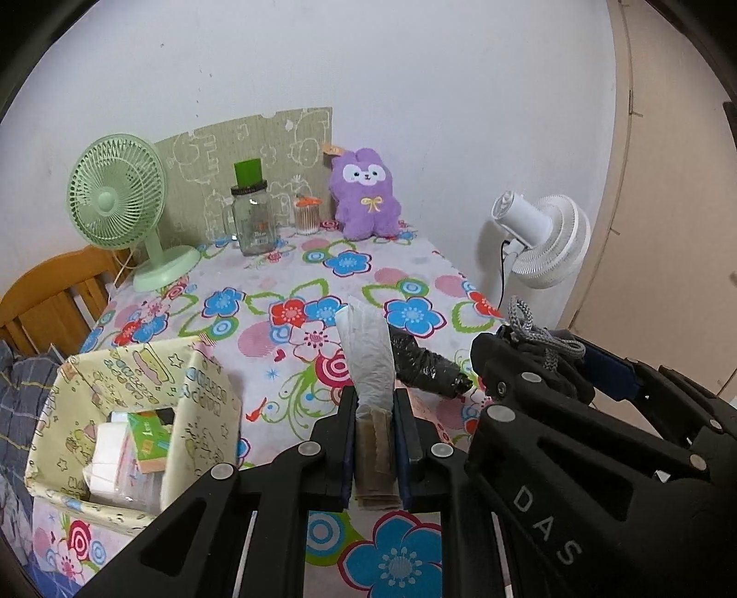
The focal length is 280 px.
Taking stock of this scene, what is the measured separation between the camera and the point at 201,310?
382 millimetres

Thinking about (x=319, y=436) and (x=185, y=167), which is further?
(x=185, y=167)

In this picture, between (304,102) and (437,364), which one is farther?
(304,102)

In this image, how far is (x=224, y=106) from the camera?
41.1cm

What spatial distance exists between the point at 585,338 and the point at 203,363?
1386 mm

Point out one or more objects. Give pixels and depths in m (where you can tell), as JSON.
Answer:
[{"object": "black wrapped roll", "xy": [426, 366], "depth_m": 0.268}, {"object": "green desk fan", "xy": [120, 203]}, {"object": "wooden chair", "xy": [51, 299]}, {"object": "small swab jar", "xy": [307, 216], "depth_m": 0.561}, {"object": "purple plush bunny", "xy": [366, 196], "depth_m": 0.523}, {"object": "white crumpled plastic bag", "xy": [366, 354], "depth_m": 0.112}]

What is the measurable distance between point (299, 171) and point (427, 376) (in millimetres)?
542

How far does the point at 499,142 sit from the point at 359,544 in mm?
894

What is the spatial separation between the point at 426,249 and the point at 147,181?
1.702 ft

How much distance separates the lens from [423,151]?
23.84 inches

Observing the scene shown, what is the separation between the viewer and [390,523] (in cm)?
17.7

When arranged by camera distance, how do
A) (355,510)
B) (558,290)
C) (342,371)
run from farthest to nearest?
(558,290)
(342,371)
(355,510)

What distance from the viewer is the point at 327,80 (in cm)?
44.1

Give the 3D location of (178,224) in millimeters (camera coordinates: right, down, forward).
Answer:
(-466, -235, 537)

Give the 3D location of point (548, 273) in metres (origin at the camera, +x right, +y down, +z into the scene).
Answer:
(0.445, -0.121, 0.605)

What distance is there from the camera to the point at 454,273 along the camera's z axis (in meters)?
0.457

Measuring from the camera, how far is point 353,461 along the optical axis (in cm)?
8.1

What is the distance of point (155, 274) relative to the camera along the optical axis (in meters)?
0.439
